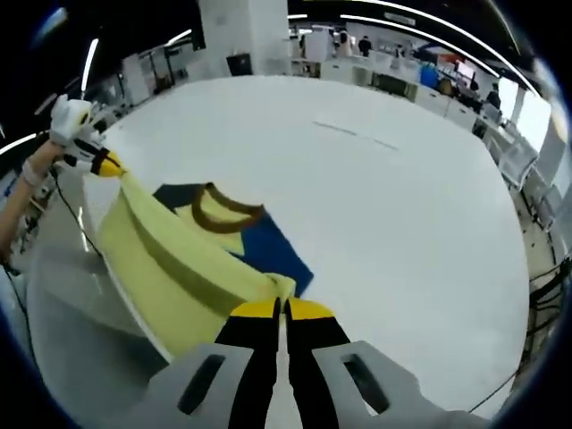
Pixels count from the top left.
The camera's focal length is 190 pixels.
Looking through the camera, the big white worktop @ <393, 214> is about 26 centimeters away.
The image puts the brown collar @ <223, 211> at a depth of 29 centimeters.
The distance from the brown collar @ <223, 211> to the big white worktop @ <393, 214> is 27 centimeters.
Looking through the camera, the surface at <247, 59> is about 193 centimeters away.
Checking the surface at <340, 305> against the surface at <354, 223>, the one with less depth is the surface at <340, 305>.
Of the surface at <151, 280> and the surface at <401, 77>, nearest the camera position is the surface at <151, 280>.
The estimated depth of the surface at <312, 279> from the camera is 21 centimeters.
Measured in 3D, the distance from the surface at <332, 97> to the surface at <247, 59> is 224 centimeters.
